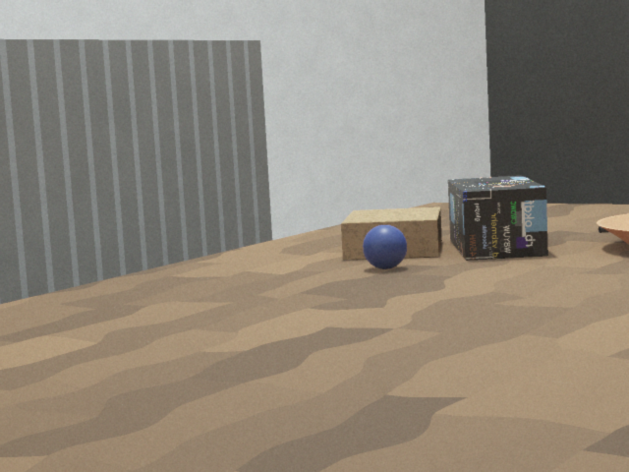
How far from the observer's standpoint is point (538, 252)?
105.0 centimetres

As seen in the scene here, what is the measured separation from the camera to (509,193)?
104.4 cm

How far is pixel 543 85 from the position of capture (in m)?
1.685

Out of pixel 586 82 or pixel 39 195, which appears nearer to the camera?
pixel 39 195

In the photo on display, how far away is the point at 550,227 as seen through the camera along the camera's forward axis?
1248 mm

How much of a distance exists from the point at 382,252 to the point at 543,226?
156 mm

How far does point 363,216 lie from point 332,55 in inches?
115.31

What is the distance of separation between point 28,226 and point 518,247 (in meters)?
0.611

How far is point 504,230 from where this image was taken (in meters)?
1.048

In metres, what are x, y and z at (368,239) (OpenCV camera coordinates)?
(0.048, 0.003, 1.017)

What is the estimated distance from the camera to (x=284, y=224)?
155.32 inches

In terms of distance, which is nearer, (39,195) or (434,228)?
(434,228)

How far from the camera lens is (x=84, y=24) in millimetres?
3509

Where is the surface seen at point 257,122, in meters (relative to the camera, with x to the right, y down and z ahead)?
(-0.087, -0.171, 1.720)

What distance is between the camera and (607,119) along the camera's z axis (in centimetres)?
163.7

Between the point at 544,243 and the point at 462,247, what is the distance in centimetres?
7.6

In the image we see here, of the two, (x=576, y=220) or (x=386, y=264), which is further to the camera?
(x=576, y=220)

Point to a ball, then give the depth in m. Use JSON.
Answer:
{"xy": [384, 247], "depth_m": 1.007}
